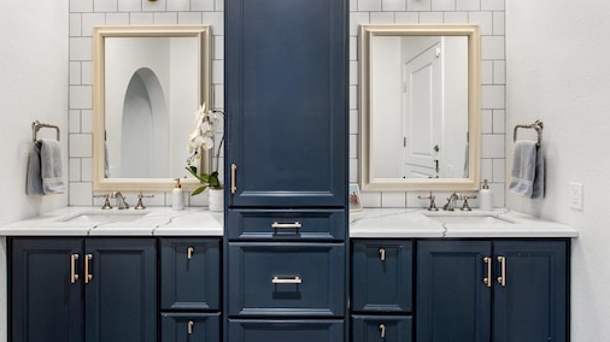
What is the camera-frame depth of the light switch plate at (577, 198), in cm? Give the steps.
Opposite edges: (576, 182), (576, 210)
Actual size parallel to the image plane ≈ 13.5 cm
Size in pixels = 210 − 182 = 28 px
Focal length ≈ 460 px
Depth = focal length × actual size ÷ size in pixels = 460 × 13.5 ÷ 28 = 221.8 cm
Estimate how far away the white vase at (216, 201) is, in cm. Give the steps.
Opposite edges: (215, 188), (215, 212)
Actual size parallel to the image plane ≈ 14.7 cm
Size in pixels = 212 − 188 = 24 px
Depth = focal length × actual size ÷ size in pixels = 460 × 14.7 ÷ 24 = 281.8 cm
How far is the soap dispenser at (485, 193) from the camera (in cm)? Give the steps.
Opposite edges: (486, 179), (485, 210)
Actual size parallel to the image plane ≈ 19.6 cm
Size in pixels = √((486 − 485)² + (210 − 179)²) = 31 px
Depth = focal length × actual size ÷ size in pixels = 460 × 19.6 ÷ 31 = 290.8 cm
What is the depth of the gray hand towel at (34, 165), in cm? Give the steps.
Opposite edges: (32, 143), (35, 195)
Actual size parallel to the image plane ≈ 29.1 cm
Size in pixels = √((35 − 32)² + (195 − 143)²) = 52 px
Depth = focal length × actual size ÷ size in pixels = 460 × 29.1 ÷ 52 = 257.4 cm
